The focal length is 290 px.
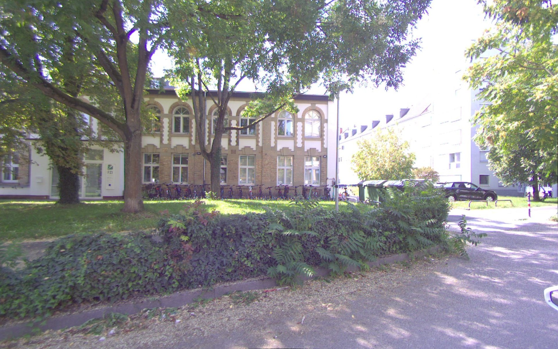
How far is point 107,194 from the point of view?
741 inches

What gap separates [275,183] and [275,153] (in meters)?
2.16

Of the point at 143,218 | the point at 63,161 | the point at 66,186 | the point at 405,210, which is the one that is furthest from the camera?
the point at 66,186

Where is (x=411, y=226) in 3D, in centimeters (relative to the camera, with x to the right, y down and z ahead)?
(250, 92, 547)

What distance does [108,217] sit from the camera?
7868mm

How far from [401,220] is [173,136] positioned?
1917 cm

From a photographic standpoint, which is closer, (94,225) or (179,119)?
(94,225)

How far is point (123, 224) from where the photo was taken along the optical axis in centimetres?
711

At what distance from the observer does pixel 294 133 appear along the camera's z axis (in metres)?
21.9

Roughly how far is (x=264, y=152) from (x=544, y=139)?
15575 mm

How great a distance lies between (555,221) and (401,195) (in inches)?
333

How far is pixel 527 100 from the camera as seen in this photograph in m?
10.6

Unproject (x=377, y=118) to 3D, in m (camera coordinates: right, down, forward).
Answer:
(22.38, -12.96, 66.83)

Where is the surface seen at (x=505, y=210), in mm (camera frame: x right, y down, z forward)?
(10554, 1529, 13478)

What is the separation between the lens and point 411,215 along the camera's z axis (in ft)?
18.3

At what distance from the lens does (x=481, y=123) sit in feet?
40.2

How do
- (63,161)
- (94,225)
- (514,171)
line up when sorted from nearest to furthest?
(94,225), (63,161), (514,171)

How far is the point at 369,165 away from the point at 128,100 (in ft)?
101

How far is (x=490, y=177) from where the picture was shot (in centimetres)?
3872

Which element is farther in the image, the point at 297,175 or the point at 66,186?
the point at 297,175

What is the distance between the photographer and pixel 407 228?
531 cm

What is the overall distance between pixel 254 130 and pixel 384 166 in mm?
20513

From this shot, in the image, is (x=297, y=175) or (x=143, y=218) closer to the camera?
(x=143, y=218)
